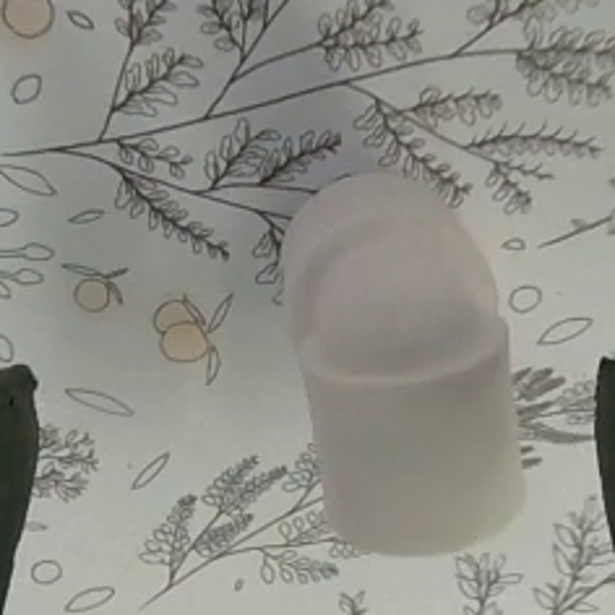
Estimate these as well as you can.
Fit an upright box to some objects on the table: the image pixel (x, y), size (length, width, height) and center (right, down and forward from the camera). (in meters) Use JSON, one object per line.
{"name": "white plastic bottle", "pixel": [400, 337], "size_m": [0.047, 0.031, 0.057], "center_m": [0.014, 0.006, 0.177]}

